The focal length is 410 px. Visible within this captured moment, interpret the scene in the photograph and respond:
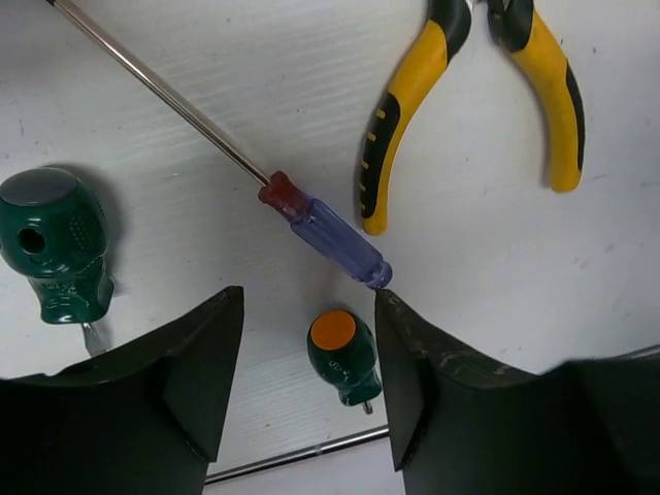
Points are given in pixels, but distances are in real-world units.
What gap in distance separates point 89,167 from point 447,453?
0.503ft

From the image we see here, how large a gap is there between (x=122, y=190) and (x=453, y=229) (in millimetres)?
150

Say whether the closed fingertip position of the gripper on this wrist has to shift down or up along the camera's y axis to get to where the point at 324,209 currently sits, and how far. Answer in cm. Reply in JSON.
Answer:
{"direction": "up", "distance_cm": 3.4}

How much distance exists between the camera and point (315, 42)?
0.472ft

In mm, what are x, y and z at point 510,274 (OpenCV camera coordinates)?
(106, 13, 225)

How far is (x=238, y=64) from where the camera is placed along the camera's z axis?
0.143m

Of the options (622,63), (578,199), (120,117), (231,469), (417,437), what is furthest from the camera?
(231,469)

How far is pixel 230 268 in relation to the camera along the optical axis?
0.188 metres

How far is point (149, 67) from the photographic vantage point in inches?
5.44

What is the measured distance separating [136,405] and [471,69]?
162 millimetres

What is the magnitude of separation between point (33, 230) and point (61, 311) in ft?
0.125

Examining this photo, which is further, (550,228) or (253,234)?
(550,228)

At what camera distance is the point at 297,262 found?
0.193 metres

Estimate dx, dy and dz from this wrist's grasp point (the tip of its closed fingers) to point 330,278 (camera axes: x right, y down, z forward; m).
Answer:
(0.009, -0.003, 0.053)

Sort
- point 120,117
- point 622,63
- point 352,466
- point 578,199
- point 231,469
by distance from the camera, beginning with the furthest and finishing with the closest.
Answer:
point 352,466
point 231,469
point 578,199
point 622,63
point 120,117

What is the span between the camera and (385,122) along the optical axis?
15.6cm

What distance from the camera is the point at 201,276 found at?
0.187m

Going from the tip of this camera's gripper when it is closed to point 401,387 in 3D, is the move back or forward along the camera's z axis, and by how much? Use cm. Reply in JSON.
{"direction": "back", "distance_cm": 5.3}

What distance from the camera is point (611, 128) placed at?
186mm

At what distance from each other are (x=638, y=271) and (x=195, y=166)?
0.262 metres

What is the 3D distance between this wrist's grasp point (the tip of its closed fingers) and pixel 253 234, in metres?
0.047

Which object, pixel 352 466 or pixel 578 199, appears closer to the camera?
pixel 578 199

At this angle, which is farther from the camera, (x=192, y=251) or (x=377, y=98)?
(x=192, y=251)

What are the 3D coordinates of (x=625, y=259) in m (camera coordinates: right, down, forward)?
(0.179, 0.005, 0.237)

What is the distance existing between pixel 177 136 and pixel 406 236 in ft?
0.366

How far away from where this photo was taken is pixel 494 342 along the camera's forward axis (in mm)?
255

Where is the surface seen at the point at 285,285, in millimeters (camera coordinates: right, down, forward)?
(-18, 16, 199)
